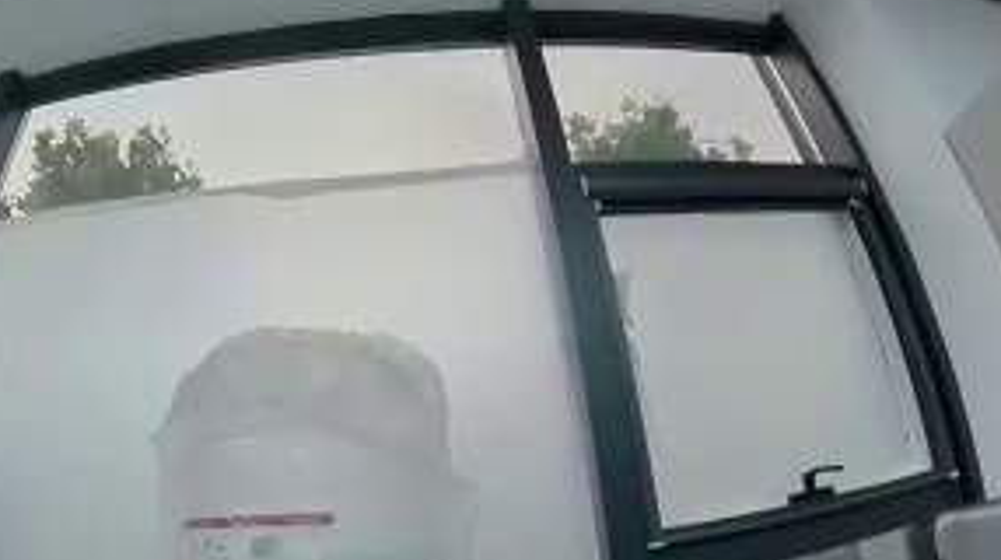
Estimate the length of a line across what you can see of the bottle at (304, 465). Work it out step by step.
Physical span ≈ 25.9 cm
Edges: (159, 490), (449, 441)
Span in the image = √((449 − 159)² + (490 − 441)²) = 294 px
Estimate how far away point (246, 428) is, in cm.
40.0
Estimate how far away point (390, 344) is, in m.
0.469
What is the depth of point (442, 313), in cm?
112.8
